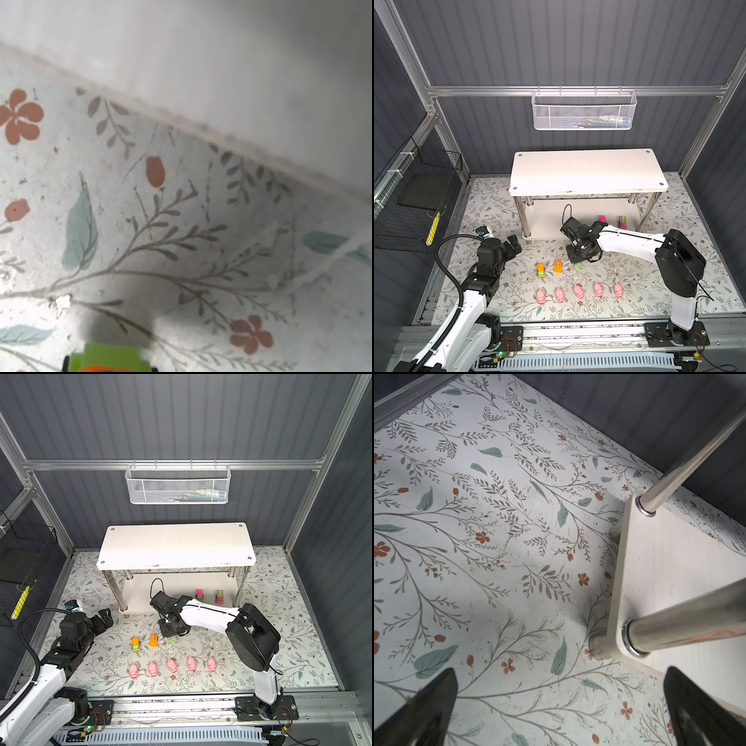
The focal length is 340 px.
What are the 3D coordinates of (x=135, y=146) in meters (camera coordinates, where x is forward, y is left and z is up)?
(0.111, 0.017, 0.012)

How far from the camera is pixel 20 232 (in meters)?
0.111

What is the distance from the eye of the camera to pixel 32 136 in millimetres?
107

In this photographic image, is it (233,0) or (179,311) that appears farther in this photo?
(179,311)

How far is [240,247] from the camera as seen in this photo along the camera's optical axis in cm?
11.9

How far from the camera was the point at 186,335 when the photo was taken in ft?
0.400

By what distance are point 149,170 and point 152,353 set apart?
0.062 m

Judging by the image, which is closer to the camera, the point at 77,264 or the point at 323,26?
the point at 323,26

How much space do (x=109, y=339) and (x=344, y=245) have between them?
0.084 meters

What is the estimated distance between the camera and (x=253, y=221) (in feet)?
0.389

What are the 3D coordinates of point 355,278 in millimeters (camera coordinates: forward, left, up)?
(125, -53, -29)

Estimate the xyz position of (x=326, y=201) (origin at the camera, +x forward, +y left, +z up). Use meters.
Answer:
(0.120, -0.042, -0.005)

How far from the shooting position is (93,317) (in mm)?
117

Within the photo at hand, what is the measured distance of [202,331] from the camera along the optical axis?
12.2cm

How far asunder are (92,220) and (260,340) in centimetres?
7.0

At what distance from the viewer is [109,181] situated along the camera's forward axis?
11.2 cm

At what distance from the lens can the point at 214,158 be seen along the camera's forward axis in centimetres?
11.5

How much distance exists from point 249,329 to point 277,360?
0.015 m

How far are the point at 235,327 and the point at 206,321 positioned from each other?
0.010 metres

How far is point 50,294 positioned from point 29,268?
0.038 feet
